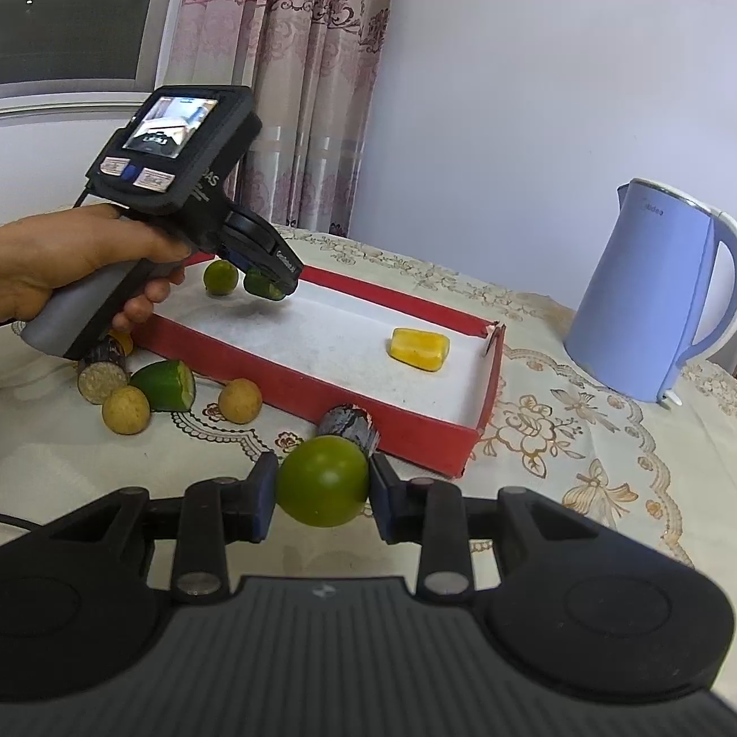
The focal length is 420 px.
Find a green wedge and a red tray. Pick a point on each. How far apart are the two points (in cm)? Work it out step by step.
Green wedge: at (168, 387), depth ≈ 23.8 cm
Red tray: at (313, 391), depth ≈ 24.4 cm
Gap across the image ≈ 8.6 cm
Depth gap = 24.4 − 23.8 = 0.6 cm
Straight-line distance = √(gap across the image² + depth gap²) = √(8.6² + 0.6²) = 8.6 cm
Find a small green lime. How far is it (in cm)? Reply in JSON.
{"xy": [220, 276], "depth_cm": 39.4}
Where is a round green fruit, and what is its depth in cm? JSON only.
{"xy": [322, 481], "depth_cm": 12.4}
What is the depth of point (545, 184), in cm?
92.6
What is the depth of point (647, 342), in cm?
35.1
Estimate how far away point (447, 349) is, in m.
0.330
